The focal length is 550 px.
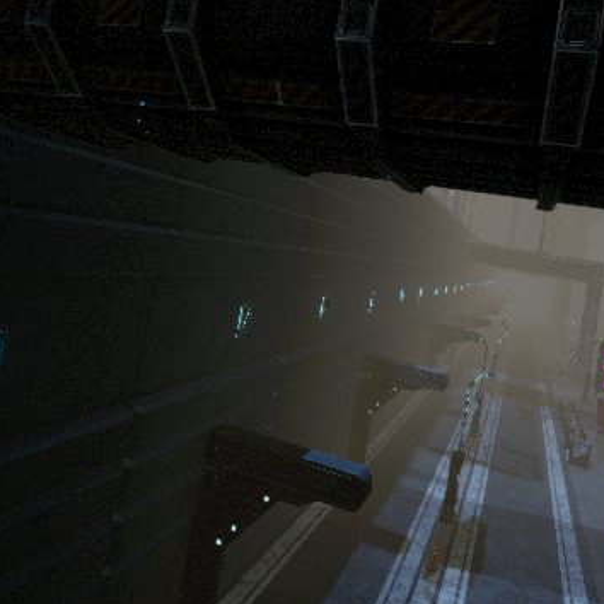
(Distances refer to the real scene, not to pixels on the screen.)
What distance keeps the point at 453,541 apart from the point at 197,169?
16.3 metres

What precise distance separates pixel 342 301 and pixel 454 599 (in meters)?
9.59

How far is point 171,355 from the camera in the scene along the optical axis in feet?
36.4

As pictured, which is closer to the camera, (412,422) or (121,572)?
(121,572)

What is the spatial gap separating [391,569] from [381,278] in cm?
1154

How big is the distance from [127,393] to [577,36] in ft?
30.1

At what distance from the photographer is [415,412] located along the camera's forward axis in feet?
115

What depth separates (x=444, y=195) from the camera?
208 ft

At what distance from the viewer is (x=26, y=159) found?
6.85 metres

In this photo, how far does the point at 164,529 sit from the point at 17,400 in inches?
210

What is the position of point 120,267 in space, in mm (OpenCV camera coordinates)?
(-2807, -630, 8853)

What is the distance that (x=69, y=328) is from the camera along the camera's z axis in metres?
8.54

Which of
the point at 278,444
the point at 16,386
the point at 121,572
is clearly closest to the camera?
the point at 16,386

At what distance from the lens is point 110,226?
843cm

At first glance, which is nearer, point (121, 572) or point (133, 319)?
point (133, 319)

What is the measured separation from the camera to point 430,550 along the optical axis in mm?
19238

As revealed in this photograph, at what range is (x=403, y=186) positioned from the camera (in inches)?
209

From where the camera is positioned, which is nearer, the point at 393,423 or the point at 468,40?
the point at 468,40

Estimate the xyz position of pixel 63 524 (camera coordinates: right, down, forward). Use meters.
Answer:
(-3.52, 3.21, 9.24)

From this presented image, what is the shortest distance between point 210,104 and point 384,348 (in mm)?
23998

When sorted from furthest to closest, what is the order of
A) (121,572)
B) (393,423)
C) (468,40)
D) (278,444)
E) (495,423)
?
(495,423) → (393,423) → (278,444) → (121,572) → (468,40)

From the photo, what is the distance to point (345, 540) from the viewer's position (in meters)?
19.2

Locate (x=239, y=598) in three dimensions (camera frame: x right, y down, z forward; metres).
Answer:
(-1.49, 7.39, 15.69)
